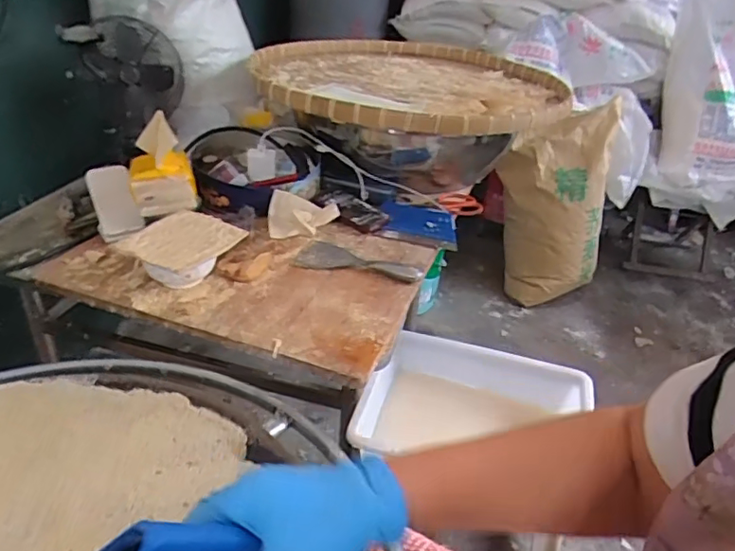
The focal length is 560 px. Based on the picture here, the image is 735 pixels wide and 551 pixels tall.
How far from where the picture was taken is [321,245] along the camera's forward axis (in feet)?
3.308

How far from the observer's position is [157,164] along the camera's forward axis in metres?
0.967

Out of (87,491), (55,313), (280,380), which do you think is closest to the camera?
(87,491)

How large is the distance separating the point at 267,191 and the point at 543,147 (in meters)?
0.972

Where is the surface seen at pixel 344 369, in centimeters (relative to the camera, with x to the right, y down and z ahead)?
(-3.1, 12.8, 75.2)

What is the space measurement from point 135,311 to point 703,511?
2.471ft

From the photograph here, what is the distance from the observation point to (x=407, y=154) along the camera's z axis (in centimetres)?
118.4

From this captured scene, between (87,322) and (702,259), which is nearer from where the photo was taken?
(87,322)

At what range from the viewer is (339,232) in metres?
1.064

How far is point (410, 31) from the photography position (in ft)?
6.953

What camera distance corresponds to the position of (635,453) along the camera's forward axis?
1.234 feet

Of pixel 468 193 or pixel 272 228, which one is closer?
pixel 272 228

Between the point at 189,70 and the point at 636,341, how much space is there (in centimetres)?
147.7

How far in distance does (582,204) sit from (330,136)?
2.818 ft

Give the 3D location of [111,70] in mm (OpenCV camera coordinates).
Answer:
(-507, -406, 1100)

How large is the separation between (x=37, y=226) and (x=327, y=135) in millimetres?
619

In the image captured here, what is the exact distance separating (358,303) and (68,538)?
492 mm

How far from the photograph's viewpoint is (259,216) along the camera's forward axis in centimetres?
108.1

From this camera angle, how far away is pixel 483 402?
1.005 meters

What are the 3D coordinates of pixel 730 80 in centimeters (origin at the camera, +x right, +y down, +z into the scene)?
(105.0, -56.3, 160.6)

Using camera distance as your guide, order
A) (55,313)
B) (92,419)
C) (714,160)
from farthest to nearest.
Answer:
(714,160)
(55,313)
(92,419)

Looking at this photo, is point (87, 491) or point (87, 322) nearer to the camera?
point (87, 491)

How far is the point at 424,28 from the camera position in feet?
6.674
